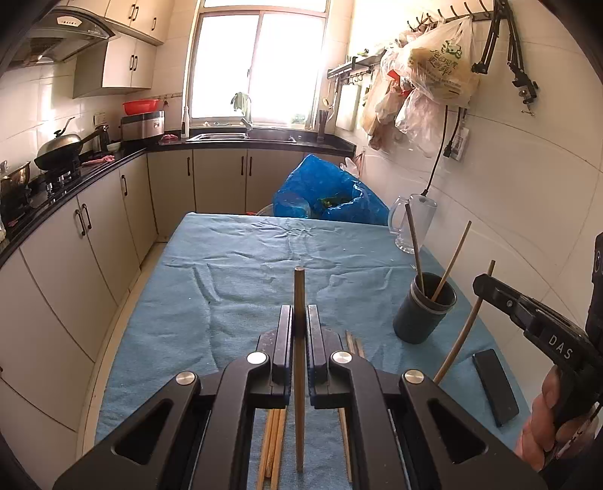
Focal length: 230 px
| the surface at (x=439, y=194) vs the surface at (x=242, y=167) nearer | the surface at (x=439, y=194) |
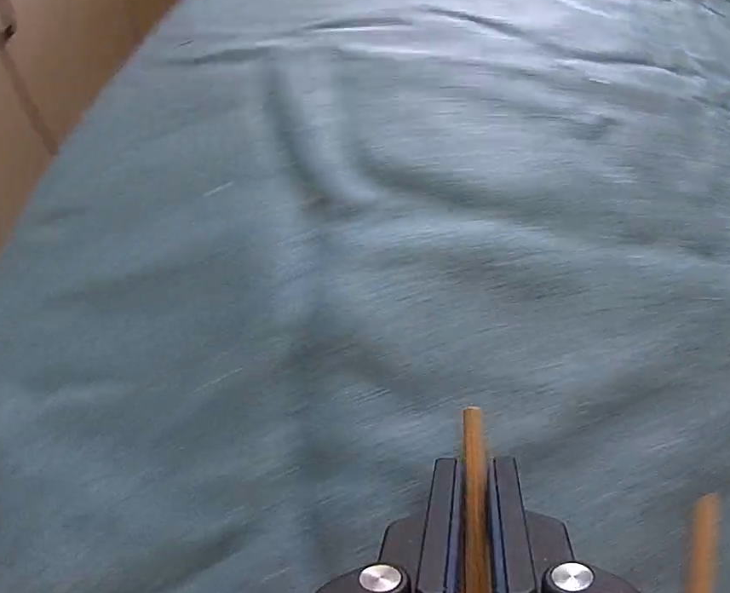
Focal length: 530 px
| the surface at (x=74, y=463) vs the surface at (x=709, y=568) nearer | the surface at (x=709, y=568) |
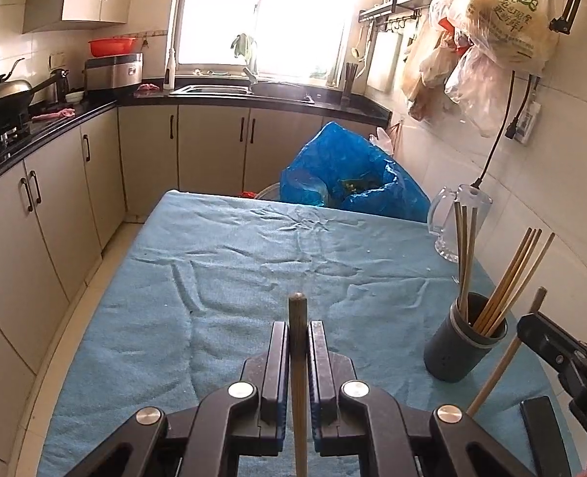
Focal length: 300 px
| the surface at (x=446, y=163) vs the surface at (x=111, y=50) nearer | the surface at (x=446, y=163) |
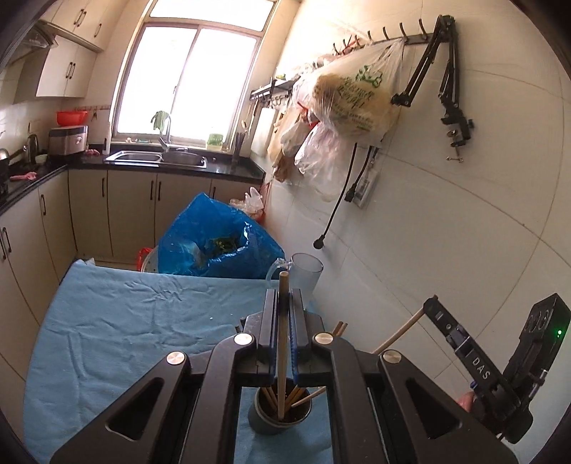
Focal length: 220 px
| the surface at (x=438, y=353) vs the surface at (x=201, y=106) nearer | the surface at (x=438, y=353) |
